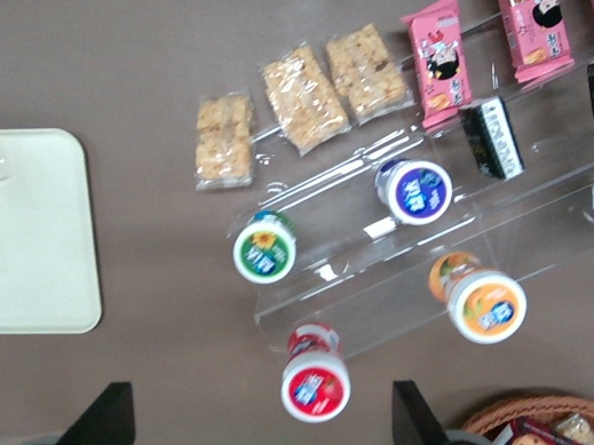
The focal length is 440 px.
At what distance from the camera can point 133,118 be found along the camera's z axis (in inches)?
21.39

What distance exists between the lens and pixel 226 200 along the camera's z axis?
559 mm

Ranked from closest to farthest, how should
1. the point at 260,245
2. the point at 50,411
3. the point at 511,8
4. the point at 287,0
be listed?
the point at 260,245, the point at 511,8, the point at 287,0, the point at 50,411

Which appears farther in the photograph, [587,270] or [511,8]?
[587,270]

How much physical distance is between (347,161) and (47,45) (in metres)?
0.388

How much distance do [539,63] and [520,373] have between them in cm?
39.8

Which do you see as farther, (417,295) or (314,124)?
(417,295)

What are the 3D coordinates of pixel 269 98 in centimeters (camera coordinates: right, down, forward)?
(-3.2, -14.2, 51.3)

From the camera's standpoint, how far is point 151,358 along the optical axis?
59.6cm

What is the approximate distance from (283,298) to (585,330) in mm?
405

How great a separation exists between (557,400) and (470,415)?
0.373ft

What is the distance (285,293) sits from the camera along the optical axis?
57.9cm

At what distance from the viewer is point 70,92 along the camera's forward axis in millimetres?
538

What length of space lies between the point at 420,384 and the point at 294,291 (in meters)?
0.219

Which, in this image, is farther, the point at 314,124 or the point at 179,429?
the point at 179,429

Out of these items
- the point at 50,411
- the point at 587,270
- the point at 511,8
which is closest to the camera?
the point at 511,8

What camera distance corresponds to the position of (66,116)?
1.783ft

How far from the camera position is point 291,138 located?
0.502 metres

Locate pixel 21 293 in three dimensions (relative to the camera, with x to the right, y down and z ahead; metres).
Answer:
(-0.368, 0.095, 0.579)

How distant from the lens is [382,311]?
58.2 centimetres

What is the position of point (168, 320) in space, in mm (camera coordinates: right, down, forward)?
(-172, 132, 587)

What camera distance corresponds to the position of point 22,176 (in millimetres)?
554

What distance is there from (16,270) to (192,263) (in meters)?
0.235
